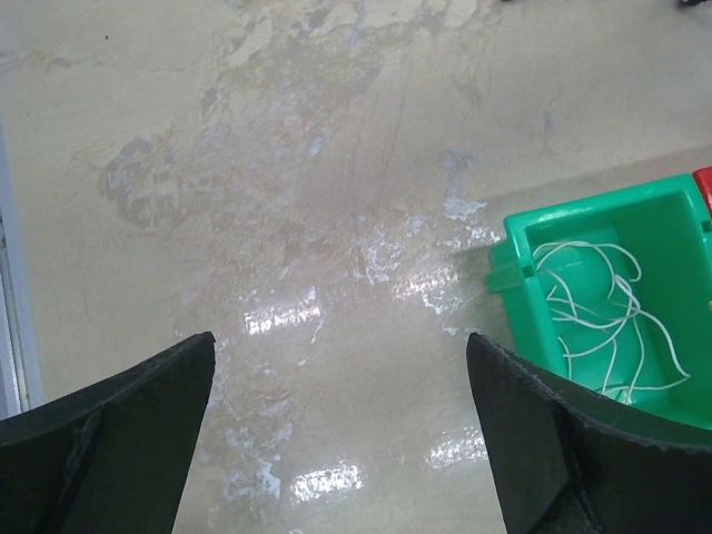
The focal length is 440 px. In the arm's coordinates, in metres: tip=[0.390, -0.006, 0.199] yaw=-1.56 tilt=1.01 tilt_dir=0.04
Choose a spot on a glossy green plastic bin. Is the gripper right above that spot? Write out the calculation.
Glossy green plastic bin: pixel (659, 221)
Spot straight below the gripper: (358, 342)
Error right in the picture: about 0.198 m
Error up in the picture: about 0.079 m
Picture right, in the arm's axes = (cos(yaw), sin(yaw)) = (cos(-1.56), sin(-1.56)) = (0.011, -1.000)
Picture up, in the arm's axes = (-sin(yaw), cos(yaw)) = (1.000, 0.011)
Move = error right * picture right + error up * picture up = 0.198 * (0.011, -1.000) + 0.079 * (1.000, 0.011) = (0.081, -0.197) m
New position = tip + move = (0.390, -0.006) + (0.081, -0.197) = (0.471, -0.203) m
Distance to move = sqrt(0.081^2 + (-0.197)^2) = 0.213 m
Lined up (within 0.02 m)? 0.213 >= 0.02, so no
